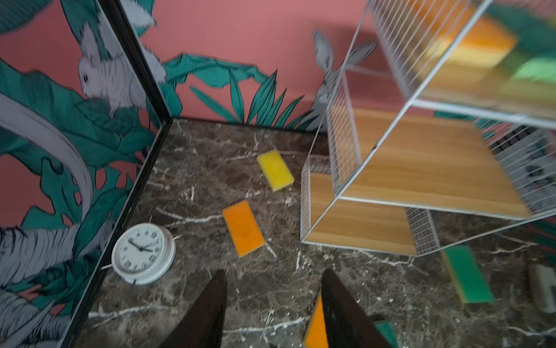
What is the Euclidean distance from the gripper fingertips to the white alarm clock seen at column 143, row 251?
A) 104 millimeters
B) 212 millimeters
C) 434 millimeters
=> C)
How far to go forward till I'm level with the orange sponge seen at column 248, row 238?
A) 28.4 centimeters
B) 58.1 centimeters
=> A)
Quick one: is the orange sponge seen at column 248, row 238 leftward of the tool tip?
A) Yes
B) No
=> A)
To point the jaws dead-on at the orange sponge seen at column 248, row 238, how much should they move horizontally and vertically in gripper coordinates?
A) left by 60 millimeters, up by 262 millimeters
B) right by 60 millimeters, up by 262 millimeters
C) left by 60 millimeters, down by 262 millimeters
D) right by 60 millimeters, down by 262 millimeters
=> C)
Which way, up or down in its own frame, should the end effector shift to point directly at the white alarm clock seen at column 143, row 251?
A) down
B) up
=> A)
